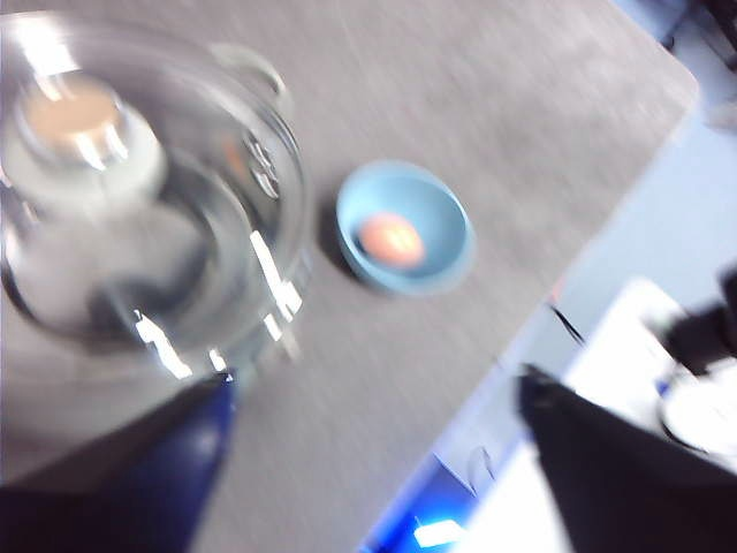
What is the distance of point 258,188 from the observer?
14.37 inches

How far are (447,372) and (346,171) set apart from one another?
0.711ft

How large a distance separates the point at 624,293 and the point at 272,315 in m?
0.407

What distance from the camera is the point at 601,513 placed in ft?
0.311

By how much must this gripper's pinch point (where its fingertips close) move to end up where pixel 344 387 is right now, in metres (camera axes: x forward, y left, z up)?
(0.290, 0.026, -0.062)

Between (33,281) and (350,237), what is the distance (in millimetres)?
230

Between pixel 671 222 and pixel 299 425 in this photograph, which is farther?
pixel 671 222

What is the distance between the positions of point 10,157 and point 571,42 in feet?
2.261

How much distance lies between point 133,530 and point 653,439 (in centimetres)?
9.0

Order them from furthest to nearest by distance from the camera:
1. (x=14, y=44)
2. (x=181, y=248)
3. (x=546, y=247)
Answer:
(x=546, y=247) > (x=181, y=248) > (x=14, y=44)

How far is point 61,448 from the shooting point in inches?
13.92

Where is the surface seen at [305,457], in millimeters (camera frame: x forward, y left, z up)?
(392, 53, -135)

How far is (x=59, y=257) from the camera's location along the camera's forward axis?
342mm

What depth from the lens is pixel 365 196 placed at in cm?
45.6

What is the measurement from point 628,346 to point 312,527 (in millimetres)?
346

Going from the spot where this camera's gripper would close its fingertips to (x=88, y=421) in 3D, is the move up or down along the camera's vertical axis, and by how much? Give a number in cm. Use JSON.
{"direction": "down", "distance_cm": 5.8}

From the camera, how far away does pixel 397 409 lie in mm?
428

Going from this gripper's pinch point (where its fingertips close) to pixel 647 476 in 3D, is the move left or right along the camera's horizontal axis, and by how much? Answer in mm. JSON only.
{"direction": "right", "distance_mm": 42}

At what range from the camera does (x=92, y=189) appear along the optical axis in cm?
25.8

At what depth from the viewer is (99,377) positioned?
10.32 inches

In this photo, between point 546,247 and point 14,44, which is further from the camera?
point 546,247

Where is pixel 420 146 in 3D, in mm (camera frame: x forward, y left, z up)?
(556, -47, 139)

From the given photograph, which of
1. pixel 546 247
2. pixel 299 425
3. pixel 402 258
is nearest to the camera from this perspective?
pixel 299 425

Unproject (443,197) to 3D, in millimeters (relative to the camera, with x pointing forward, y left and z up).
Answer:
(472, -60, 72)

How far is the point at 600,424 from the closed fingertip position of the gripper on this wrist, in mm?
55

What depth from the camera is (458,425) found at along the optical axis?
437mm

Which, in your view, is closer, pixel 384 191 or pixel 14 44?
pixel 14 44
